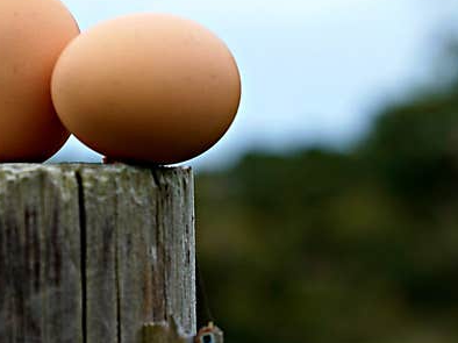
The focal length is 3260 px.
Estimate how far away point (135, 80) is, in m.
0.94
